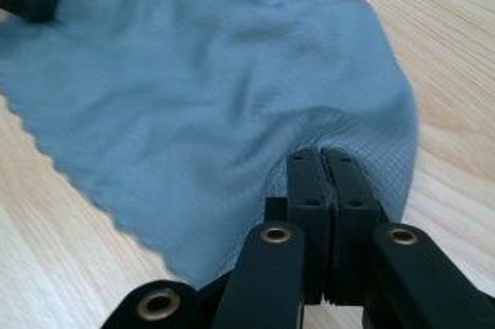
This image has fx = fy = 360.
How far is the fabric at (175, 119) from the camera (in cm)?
16.5
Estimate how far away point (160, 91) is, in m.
0.167
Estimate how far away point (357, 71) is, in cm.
17.0
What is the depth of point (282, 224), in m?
0.075
